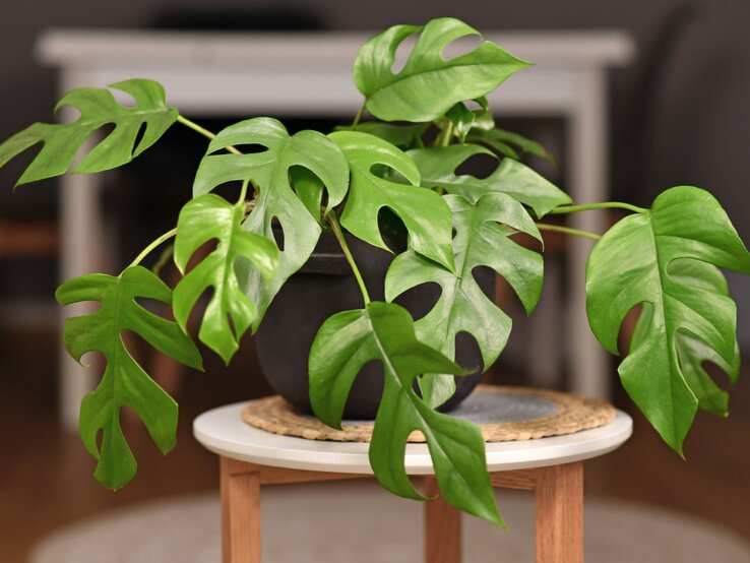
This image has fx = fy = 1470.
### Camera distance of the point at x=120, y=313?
3.9ft

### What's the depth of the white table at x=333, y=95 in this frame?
9.9ft

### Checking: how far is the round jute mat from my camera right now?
4.5ft

